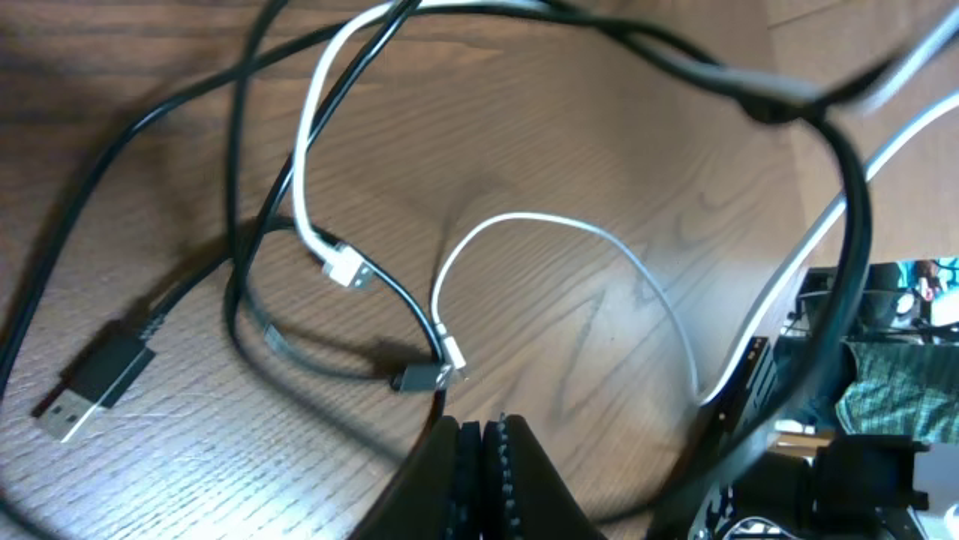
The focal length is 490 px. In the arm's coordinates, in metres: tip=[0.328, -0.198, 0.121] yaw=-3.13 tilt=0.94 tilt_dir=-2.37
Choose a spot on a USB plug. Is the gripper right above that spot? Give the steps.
USB plug: pixel (101, 377)
Spot straight below the gripper: (244, 388)
Gap right in the picture: about -0.045 m
Gap up in the picture: about 0.007 m
Picture right, in the arm's axes = (cos(yaw), sin(yaw)) = (cos(-3.13), sin(-3.13)) = (-1.000, -0.012)
Picture up, in the arm's axes = (-sin(yaw), cos(yaw)) = (0.012, -1.000)
Move = gap right * picture right + gap up * picture up = -0.045 * (-1.000, -0.012) + 0.007 * (0.012, -1.000) = (0.045, -0.006) m
Target = tip + move = (0.328, -0.198) + (0.045, -0.006) = (0.373, -0.204) m
Distance to move = sqrt(0.045^2 + (-0.006)^2) = 0.045 m
Lined up (within 0.02 m)? 0.045 >= 0.02, so no
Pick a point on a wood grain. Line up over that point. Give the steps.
Wood grain: pixel (504, 117)
Spot straight below the gripper: (244, 388)
Gap right in the picture: about 0.142 m
Gap up in the picture: about 0.155 m
Picture right, in the arm's axes = (cos(yaw), sin(yaw)) = (cos(-3.13), sin(-3.13)) = (-1.000, -0.012)
Picture up, in the arm's axes = (-sin(yaw), cos(yaw)) = (0.012, -1.000)
Move = gap right * picture right + gap up * picture up = 0.142 * (-1.000, -0.012) + 0.155 * (0.012, -1.000) = (-0.140, -0.157) m
Target = tip + move = (0.328, -0.198) + (-0.140, -0.157) = (0.188, -0.355) m
Distance to move = sqrt((-0.140)^2 + (-0.157)^2) = 0.210 m
Lined up before the move (within 0.02 m)? 0.210 >= 0.02, so no
